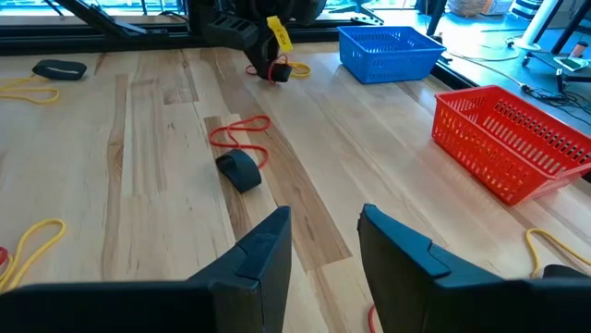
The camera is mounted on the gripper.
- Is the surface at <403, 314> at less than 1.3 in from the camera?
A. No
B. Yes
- A
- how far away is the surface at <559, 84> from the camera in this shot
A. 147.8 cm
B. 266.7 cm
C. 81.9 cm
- B
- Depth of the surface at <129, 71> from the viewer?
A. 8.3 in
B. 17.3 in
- B
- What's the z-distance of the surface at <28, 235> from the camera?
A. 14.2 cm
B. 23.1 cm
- B
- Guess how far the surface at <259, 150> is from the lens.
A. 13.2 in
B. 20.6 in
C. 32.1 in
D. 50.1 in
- A
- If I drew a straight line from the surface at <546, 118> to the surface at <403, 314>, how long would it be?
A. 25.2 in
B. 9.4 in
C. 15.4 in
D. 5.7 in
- C
